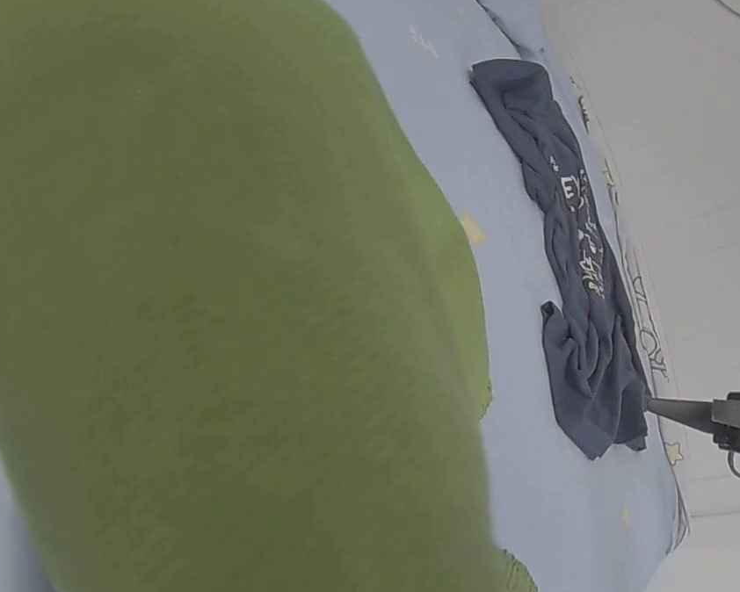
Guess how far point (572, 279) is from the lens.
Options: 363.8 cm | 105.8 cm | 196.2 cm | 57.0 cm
57.0 cm
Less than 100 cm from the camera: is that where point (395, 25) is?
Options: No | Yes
Yes
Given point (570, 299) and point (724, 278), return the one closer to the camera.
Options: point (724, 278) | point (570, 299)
point (570, 299)
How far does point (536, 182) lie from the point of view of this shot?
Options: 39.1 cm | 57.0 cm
57.0 cm
